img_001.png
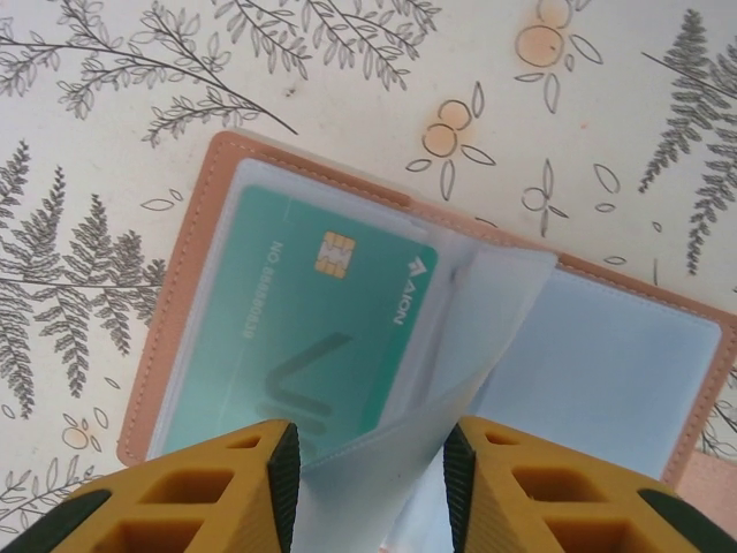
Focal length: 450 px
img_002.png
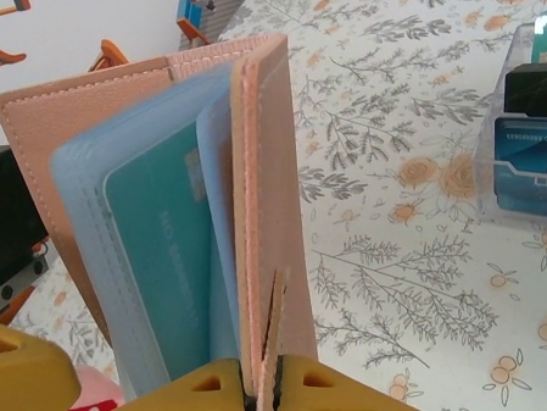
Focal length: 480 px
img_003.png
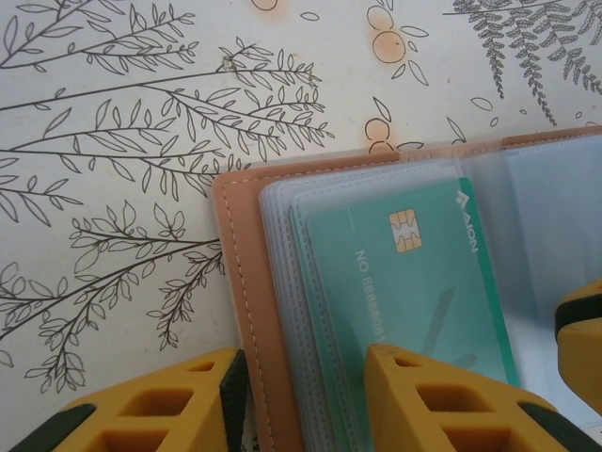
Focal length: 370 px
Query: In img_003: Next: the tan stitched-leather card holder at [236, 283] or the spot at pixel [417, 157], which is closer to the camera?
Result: tan stitched-leather card holder at [236, 283]
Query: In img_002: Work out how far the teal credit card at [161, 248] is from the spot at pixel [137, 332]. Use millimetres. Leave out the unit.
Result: 17
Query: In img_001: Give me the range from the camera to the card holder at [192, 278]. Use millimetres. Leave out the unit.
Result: 133
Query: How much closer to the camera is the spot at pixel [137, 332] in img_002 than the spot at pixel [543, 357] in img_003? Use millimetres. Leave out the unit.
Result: 35
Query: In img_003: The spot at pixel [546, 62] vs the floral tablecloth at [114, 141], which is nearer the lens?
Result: floral tablecloth at [114, 141]
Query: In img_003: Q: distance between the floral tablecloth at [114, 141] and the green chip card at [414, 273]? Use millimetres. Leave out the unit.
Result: 87
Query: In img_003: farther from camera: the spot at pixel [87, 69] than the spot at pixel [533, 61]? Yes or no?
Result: no
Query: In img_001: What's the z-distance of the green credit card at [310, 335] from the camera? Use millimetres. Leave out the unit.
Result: 123
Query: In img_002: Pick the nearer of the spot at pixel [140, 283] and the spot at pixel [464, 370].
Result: spot at pixel [140, 283]
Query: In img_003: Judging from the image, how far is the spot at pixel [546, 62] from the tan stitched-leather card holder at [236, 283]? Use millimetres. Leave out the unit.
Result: 149
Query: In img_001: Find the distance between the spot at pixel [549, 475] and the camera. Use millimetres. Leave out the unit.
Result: 71
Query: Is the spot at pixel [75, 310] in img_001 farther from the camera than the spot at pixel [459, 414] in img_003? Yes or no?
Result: yes
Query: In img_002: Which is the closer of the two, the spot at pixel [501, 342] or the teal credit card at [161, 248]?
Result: teal credit card at [161, 248]
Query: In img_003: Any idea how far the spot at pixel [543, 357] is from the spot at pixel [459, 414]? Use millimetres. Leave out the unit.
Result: 90
